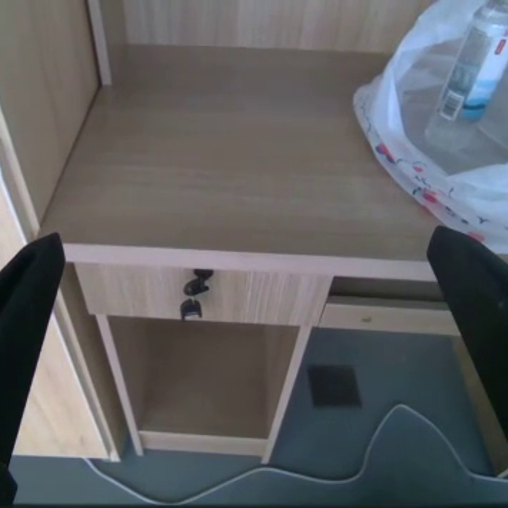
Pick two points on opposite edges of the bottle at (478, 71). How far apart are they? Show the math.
Physical size ≈ 5.3 cm
Opposite edges: (455, 61), (499, 80)
Apparent size = √((499 - 455)² + (80 - 61)²) = 48 px
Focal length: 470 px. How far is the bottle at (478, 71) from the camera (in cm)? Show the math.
Depth = focal length × physical size / apparent size = 470 × 5.3 / 48 = 51.9 cm
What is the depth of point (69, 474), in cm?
101.5
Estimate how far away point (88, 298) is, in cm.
58.5
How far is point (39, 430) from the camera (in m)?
0.881
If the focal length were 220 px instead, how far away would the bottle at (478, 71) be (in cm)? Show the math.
Depth = focal length × physical size / apparent size = 220 × 5.3 / 48 = 24.3 cm
